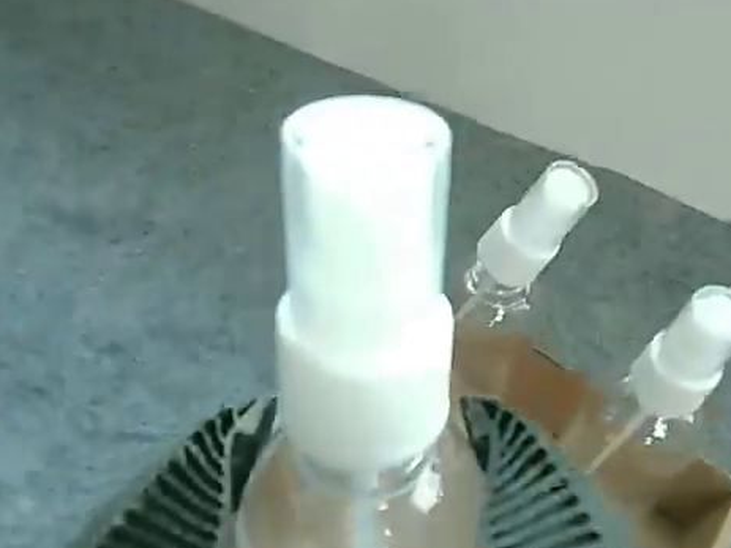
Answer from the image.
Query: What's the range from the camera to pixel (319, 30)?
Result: around 0.489 m
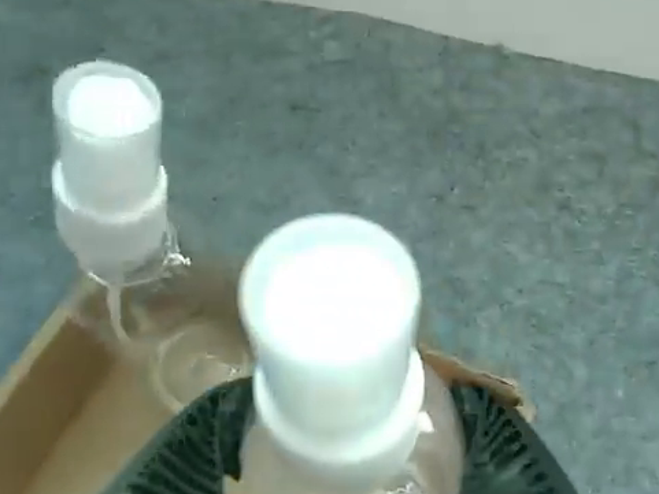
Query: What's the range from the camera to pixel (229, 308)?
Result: around 0.230 m
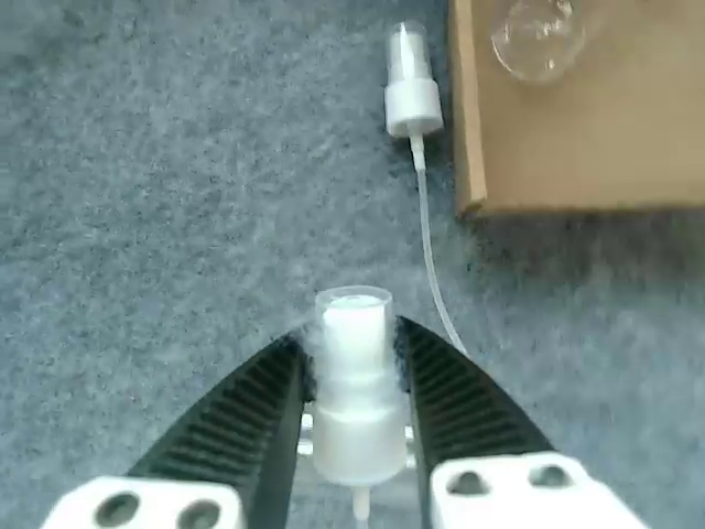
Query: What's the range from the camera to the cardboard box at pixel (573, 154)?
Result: around 0.207 m
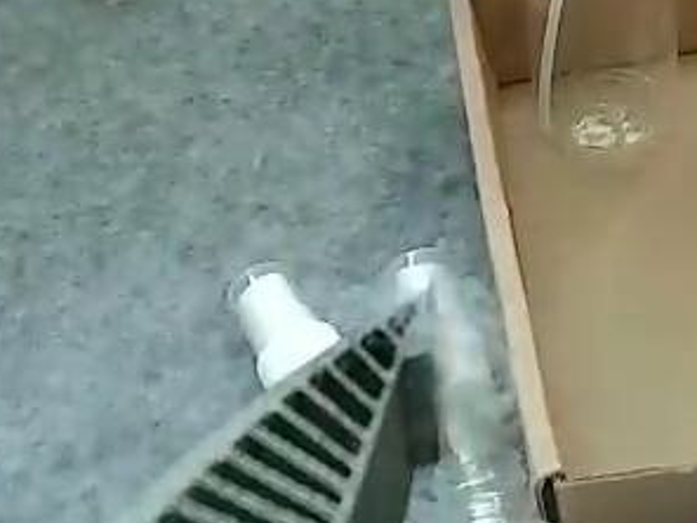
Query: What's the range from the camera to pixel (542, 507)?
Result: around 0.219 m
